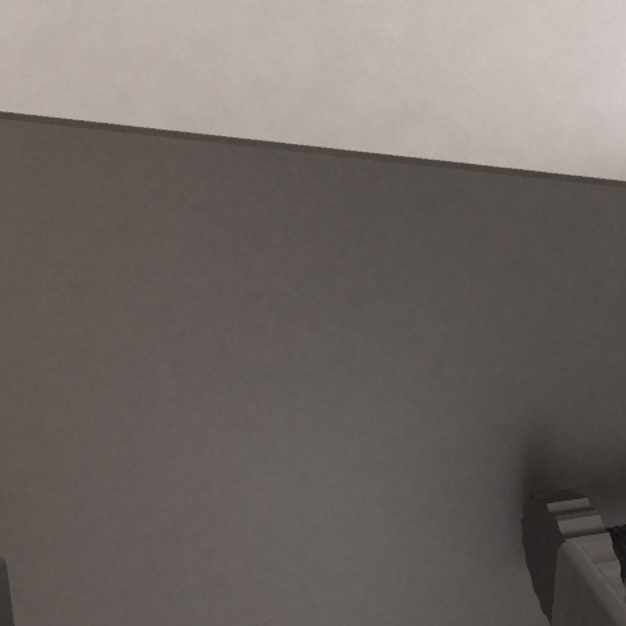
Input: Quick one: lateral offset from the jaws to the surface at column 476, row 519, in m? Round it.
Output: Estimate: 0.07m right.
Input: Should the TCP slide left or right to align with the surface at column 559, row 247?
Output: Right.
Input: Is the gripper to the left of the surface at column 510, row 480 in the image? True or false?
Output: true
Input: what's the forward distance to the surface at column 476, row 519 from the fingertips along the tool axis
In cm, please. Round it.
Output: 15cm more.
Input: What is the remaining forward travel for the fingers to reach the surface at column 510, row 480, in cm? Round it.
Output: 15cm or so.
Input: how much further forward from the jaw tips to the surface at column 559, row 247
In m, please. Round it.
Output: Estimated 0.15m.
